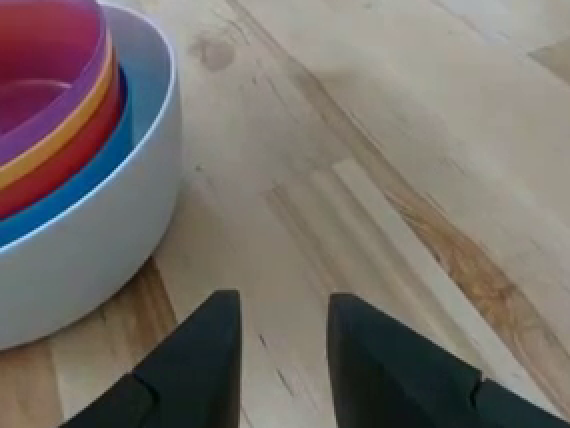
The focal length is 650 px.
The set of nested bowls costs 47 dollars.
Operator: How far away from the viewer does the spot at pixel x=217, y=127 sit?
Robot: 29.4 centimetres
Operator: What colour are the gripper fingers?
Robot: Black
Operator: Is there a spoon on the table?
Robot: No, there is no spoon in view.
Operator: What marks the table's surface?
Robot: It has wood grain with darker brown streaks and a few knots.
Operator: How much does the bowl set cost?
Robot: 47 dollars
